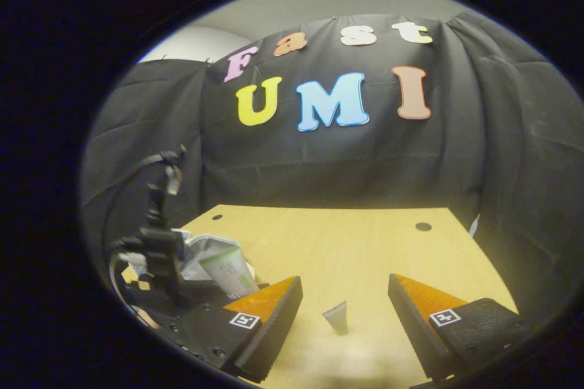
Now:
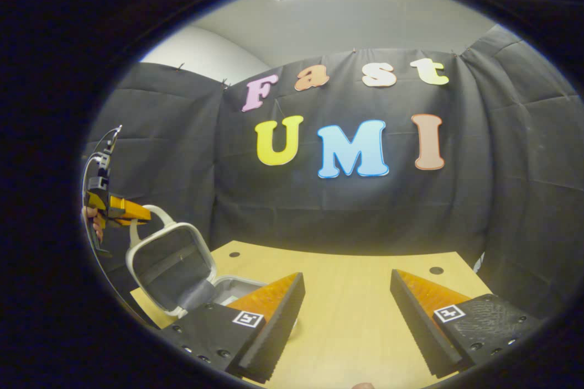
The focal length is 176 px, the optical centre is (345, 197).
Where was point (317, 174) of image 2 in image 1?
[297, 128]
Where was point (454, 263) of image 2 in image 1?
[445, 221]
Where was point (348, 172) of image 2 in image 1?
[327, 123]
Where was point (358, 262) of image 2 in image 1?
[338, 214]
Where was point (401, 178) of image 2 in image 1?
[383, 126]
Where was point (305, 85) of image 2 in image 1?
[284, 50]
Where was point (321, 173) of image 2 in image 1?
[300, 127]
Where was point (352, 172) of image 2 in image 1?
[331, 123]
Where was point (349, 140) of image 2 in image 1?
[328, 93]
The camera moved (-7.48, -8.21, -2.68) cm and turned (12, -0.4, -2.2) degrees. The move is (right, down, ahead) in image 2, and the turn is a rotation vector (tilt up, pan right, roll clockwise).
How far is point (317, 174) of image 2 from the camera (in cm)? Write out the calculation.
Same point in image 1: (297, 128)
Lens distortion: too large to triangulate
Depth by eye ~ 81.9 cm
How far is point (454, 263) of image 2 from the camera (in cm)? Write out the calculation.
Same point in image 1: (445, 221)
Lens distortion: too large to triangulate
Depth by eye ~ 53.6 cm
